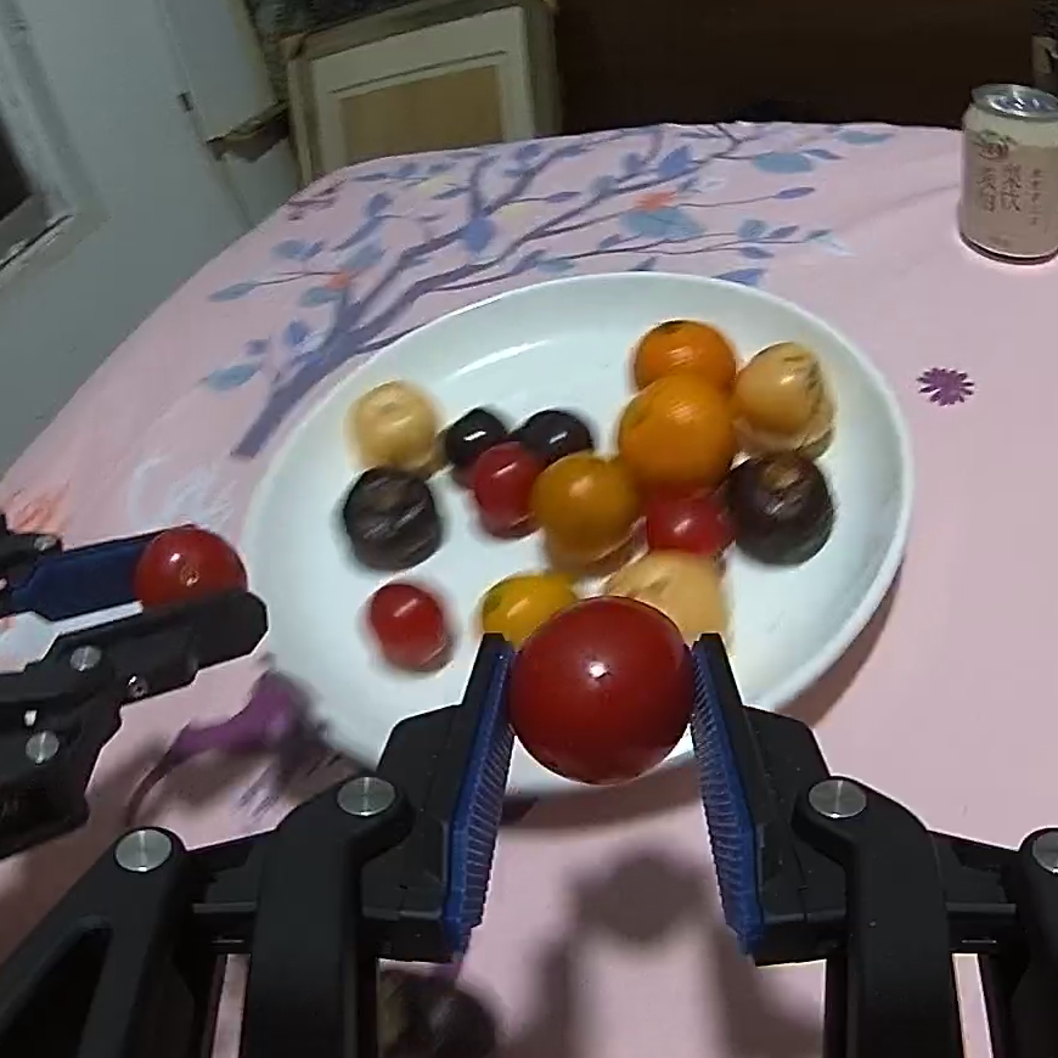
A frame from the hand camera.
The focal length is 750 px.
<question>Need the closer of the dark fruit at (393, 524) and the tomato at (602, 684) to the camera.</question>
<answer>the tomato</answer>
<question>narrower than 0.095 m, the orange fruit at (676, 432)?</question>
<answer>yep</answer>
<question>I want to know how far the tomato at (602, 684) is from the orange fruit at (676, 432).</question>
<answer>~0.162 m</answer>
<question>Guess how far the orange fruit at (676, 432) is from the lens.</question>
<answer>~0.260 m</answer>
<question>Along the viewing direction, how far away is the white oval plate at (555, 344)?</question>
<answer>~0.365 m</answer>
